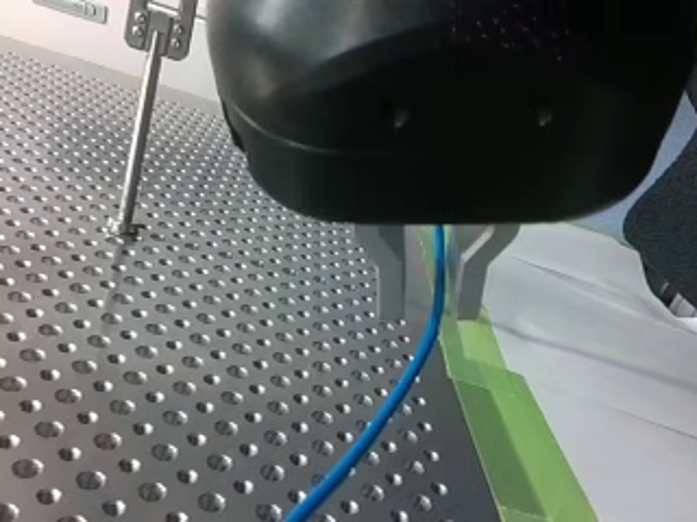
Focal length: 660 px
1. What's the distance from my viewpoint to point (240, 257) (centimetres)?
41.1
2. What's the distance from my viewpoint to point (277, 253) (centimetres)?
43.3
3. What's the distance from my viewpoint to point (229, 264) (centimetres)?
39.7
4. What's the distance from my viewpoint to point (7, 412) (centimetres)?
23.8
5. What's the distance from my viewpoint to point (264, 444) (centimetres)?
26.2
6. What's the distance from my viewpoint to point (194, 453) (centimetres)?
24.7
